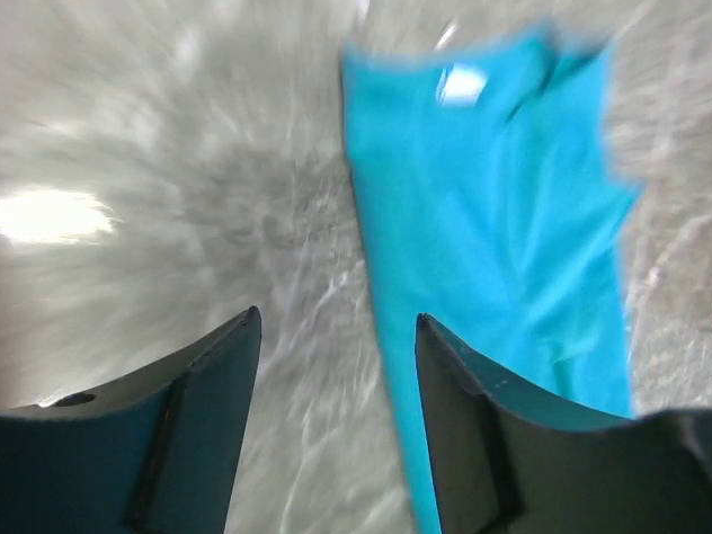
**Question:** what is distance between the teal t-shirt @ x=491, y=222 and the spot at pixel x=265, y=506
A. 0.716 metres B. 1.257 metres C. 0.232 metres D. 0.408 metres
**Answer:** C

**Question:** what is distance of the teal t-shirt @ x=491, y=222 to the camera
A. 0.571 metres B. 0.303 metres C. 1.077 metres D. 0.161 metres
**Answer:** B

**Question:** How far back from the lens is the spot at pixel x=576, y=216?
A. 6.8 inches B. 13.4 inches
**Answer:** B

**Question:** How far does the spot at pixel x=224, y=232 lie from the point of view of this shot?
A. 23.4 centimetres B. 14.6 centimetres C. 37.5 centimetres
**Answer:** A

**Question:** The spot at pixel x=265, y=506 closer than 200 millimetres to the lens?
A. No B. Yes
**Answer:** A

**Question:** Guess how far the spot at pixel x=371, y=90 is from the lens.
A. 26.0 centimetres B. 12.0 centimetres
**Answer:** A

